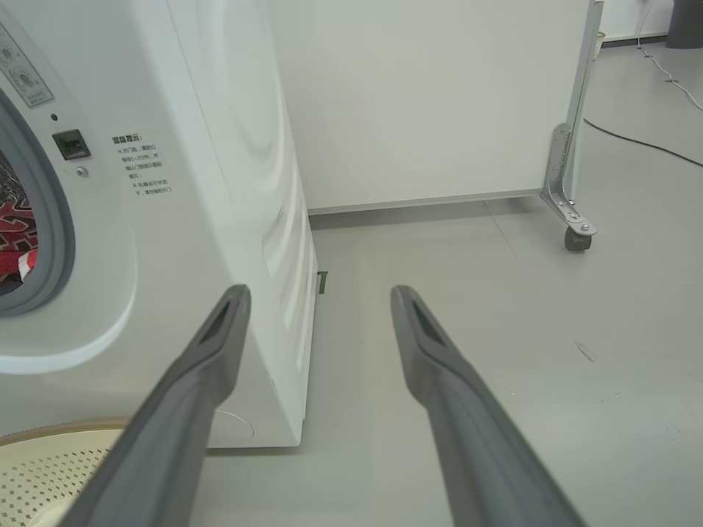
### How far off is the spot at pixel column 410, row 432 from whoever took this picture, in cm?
Approximately 49.6 centimeters.

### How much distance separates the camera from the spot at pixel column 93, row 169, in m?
Approximately 0.246 meters.

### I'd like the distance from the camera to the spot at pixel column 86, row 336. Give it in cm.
Approximately 33.5 centimeters.

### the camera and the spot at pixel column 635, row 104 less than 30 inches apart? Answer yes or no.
No.

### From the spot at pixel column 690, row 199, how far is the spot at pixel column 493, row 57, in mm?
Approximately 610 millimeters.

